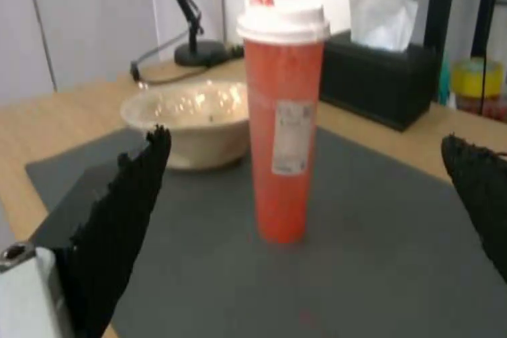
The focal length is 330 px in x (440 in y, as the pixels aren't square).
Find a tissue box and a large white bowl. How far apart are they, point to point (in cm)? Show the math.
Tissue box: at (389, 88), depth ≈ 56.8 cm
Large white bowl: at (205, 113), depth ≈ 53.8 cm
Offset across the image ≈ 31.6 cm
Depth offset = 56.8 - 53.8 = 3.0 cm
Distance = √(offset across the image² + depth offset²) = √(31.6² + 3.0²) = 31.7 cm
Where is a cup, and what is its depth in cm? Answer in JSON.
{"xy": [283, 34], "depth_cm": 28.0}
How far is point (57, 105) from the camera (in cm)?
69.2
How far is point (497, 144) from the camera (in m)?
0.53
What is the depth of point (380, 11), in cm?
59.8
